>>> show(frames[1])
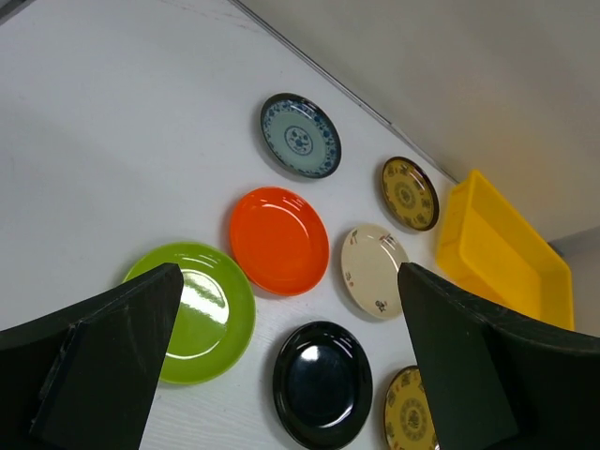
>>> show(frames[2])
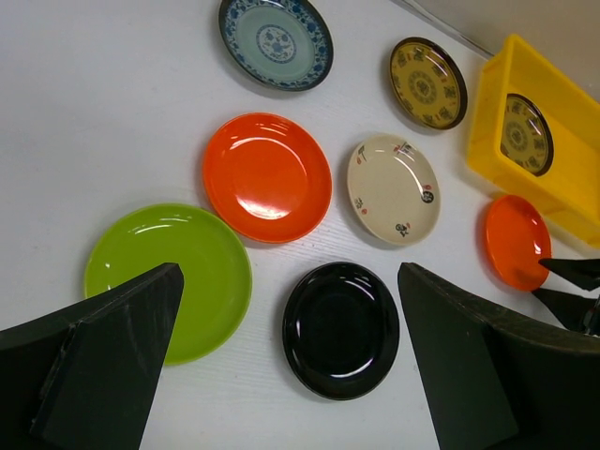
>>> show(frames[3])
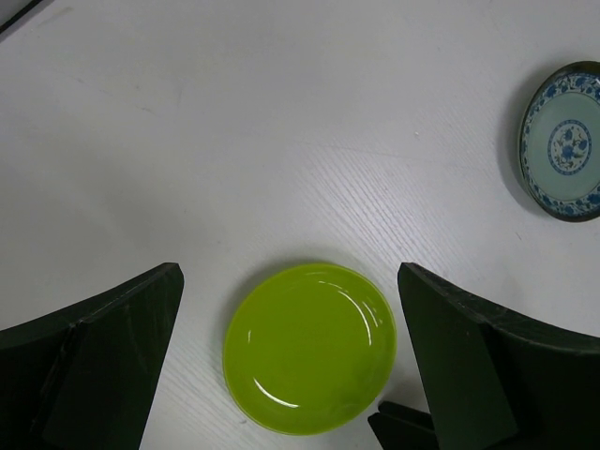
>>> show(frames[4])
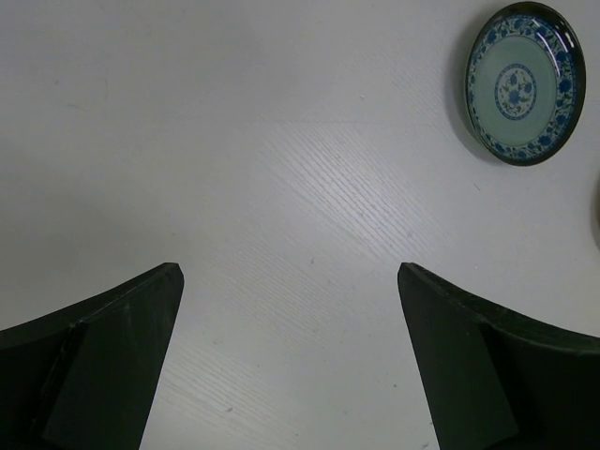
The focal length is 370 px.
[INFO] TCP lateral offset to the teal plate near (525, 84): right by 22.9 centimeters
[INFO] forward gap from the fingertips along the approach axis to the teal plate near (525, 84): 25.8 centimeters
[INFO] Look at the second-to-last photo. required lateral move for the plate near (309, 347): right
